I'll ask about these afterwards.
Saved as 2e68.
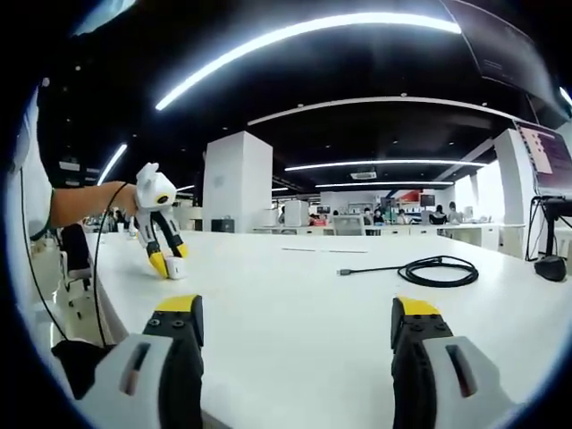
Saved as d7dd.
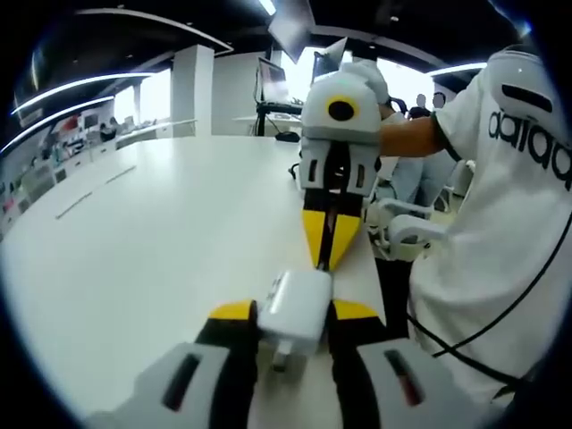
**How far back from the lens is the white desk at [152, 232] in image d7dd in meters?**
That's 0.18 meters.

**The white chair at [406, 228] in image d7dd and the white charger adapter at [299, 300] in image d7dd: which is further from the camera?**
The white chair sits farther back.

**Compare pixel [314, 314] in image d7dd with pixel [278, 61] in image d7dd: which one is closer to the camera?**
Pixel [314, 314] in image d7dd, by the look of it.

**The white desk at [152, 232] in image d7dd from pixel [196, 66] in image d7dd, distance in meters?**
4.76 meters

